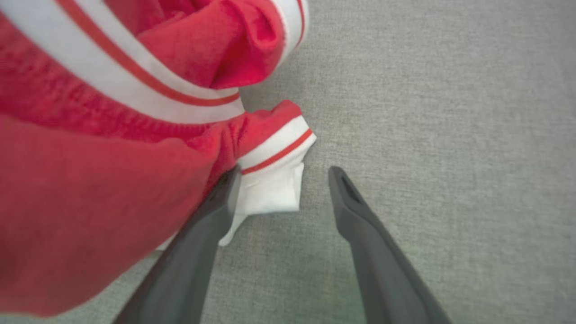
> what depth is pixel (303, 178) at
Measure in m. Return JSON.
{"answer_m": 0.124}
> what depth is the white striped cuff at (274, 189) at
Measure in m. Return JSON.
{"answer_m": 0.110}
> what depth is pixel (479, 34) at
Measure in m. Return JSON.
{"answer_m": 0.141}
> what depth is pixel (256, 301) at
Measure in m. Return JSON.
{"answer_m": 0.110}
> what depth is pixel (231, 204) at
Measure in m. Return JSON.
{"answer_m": 0.085}
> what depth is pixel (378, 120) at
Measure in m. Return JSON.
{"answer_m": 0.129}
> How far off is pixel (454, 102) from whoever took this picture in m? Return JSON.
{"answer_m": 0.127}
